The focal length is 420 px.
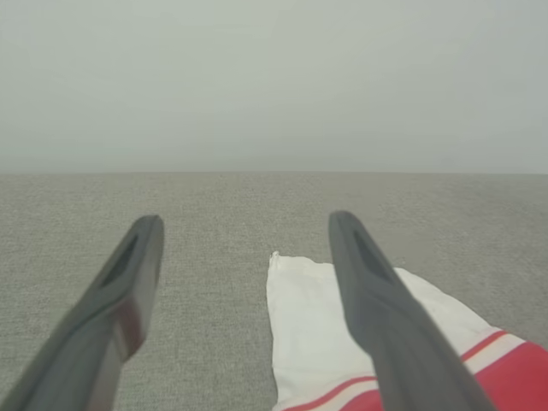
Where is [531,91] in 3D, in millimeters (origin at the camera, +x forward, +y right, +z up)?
(663, 412, 183)

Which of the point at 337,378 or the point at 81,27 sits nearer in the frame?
the point at 337,378

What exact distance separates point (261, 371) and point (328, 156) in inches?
18.09

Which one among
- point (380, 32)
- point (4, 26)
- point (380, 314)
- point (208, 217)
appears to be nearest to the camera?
point (380, 314)

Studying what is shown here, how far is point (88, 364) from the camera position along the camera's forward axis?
6.6 centimetres

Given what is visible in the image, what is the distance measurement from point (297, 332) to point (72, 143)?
1.472 feet

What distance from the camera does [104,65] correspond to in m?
0.515

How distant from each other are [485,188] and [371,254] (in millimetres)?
439

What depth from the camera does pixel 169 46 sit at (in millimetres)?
518

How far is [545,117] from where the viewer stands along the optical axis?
2.285 ft

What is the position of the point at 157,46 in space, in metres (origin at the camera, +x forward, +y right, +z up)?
(0.515, -0.146, 0.200)

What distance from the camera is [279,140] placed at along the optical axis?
619 mm

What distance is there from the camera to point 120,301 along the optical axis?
0.076 meters

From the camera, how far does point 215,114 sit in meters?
0.578

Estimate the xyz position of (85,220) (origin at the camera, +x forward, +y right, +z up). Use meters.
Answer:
(0.339, -0.155, -0.012)

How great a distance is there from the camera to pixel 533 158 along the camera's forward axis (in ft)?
2.417

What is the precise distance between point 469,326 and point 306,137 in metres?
0.406

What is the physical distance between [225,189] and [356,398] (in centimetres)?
24.9

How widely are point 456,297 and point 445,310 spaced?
0.079ft

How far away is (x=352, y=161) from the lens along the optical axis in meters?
0.664

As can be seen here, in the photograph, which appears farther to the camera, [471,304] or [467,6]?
[467,6]

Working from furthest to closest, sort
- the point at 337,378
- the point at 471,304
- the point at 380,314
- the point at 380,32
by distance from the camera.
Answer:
1. the point at 380,32
2. the point at 471,304
3. the point at 337,378
4. the point at 380,314

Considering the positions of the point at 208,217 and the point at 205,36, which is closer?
the point at 208,217
